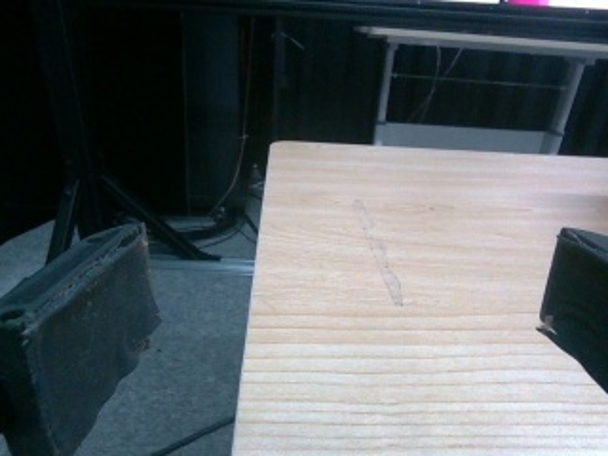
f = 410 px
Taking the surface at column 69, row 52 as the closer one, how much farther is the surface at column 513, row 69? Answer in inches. Looks like 17.1 inches.
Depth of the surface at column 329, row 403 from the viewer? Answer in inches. Roughly 7.1 inches.
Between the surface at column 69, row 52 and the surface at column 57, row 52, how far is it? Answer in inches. Somewhere around 0.8 inches.
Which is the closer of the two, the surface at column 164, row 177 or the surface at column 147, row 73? The surface at column 147, row 73 is nearer the lens.
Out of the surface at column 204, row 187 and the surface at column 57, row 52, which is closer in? The surface at column 57, row 52 is closer to the camera.
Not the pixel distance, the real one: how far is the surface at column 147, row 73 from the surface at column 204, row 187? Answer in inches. Estimated: 15.5 inches.
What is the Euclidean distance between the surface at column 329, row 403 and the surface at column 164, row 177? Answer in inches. Just about 50.9 inches.
